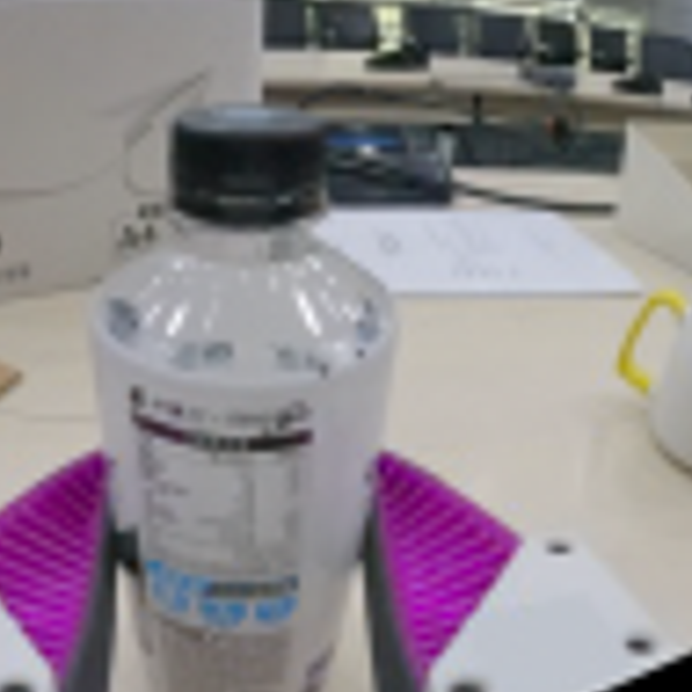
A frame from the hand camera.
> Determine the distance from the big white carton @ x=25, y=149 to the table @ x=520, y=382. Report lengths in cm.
36.3cm or so.
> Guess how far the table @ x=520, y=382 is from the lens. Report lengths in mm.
Looks like 398mm.
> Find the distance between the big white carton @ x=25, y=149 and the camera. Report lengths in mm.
Looks like 377mm.
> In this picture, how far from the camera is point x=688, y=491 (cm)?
Looks like 30.3cm.
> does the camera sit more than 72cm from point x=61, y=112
No.
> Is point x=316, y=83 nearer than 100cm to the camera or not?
No.
